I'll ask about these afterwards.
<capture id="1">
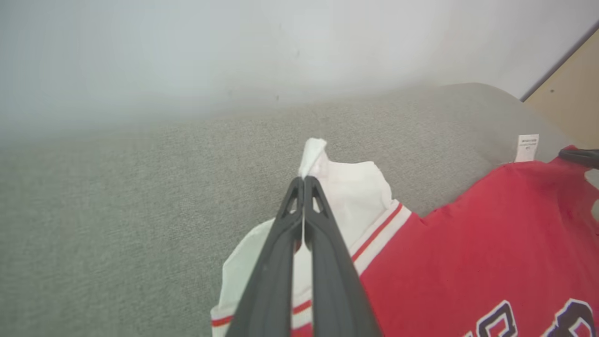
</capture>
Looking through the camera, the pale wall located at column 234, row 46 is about 0.340 meters away.
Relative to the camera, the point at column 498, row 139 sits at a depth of 0.345 meters.
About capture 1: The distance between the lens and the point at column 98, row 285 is 0.129 meters.
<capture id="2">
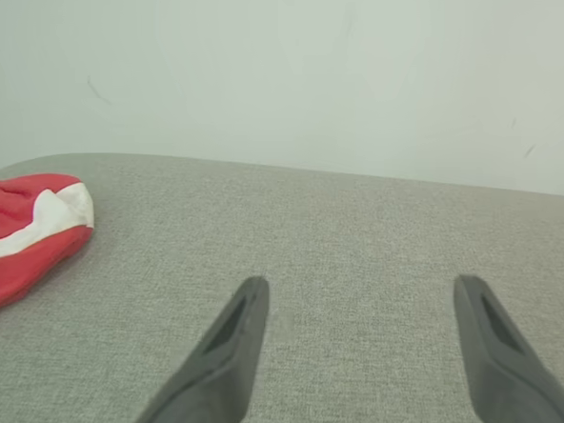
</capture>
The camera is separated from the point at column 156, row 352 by 0.239 meters.
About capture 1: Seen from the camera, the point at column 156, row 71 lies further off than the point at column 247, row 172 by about 0.108 meters.
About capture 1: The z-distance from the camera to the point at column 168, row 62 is 0.312 meters.
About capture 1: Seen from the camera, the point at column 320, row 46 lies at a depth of 0.413 meters.
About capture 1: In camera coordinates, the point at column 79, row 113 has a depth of 0.300 meters.
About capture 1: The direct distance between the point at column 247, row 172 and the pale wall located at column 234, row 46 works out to 0.243 meters.
